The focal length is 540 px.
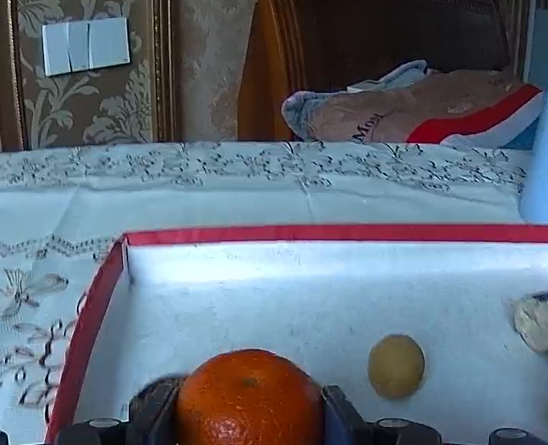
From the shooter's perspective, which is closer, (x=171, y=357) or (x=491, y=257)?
(x=171, y=357)

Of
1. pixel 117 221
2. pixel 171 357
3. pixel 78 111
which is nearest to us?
pixel 171 357

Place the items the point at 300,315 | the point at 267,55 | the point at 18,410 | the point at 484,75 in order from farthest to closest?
the point at 484,75, the point at 267,55, the point at 300,315, the point at 18,410

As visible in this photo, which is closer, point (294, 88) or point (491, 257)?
point (491, 257)

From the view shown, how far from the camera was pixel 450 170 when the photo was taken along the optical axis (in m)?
0.577

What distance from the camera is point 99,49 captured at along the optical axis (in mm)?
909

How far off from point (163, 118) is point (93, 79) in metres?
0.189

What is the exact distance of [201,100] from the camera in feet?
3.940

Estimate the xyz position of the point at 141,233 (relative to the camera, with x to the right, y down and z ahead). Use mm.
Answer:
(-79, 6, 317)

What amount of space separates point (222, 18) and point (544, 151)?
3.049 ft

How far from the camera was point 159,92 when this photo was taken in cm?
104.9

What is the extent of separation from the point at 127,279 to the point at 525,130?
1.461 m

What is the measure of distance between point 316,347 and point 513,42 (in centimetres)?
313.8

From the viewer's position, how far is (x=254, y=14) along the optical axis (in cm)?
117.5

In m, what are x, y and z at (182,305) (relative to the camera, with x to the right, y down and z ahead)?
(-0.053, 0.048, 0.308)

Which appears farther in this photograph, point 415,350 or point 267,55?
point 267,55

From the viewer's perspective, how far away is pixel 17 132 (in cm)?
83.0

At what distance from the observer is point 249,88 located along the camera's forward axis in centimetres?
124.2

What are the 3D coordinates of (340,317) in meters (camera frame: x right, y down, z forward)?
(0.038, 0.054, 0.304)

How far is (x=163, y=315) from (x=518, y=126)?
143.7cm

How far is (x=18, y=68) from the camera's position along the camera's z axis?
0.801 metres

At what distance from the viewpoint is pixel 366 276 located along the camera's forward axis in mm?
343

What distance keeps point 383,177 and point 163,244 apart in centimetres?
28.4
